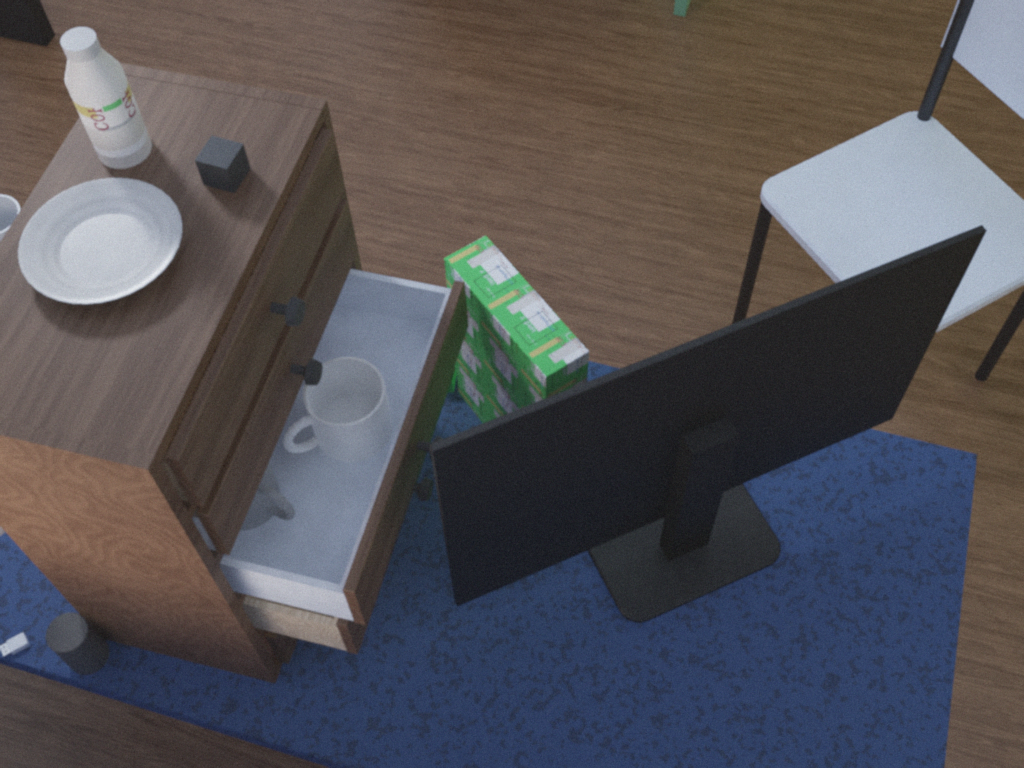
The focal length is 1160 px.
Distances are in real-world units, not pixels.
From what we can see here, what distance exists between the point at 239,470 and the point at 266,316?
0.145 metres

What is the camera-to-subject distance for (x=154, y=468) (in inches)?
36.61

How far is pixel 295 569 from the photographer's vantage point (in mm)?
1201

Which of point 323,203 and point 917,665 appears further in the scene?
point 917,665

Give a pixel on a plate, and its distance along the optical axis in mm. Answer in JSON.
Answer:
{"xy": [100, 240], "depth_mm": 1041}

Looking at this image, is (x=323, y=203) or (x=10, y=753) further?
(x=10, y=753)

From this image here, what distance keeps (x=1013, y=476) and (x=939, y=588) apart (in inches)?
44.94

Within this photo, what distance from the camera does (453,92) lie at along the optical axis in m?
3.061

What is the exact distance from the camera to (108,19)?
3241 mm

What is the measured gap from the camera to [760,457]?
135.8 centimetres

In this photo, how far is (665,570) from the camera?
142.1 centimetres

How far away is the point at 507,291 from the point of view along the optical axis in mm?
1302

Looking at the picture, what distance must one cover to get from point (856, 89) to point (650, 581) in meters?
2.046

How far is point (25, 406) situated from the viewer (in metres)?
0.953

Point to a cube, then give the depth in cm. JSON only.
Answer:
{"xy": [223, 164], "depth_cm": 104.8}

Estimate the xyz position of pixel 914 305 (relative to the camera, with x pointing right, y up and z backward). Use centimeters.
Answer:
(41.7, 8.1, -120.6)

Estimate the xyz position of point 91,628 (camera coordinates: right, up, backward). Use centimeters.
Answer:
(-48.2, -28.1, -133.7)

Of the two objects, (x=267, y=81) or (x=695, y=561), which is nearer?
(x=695, y=561)

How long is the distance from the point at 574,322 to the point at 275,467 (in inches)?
57.67
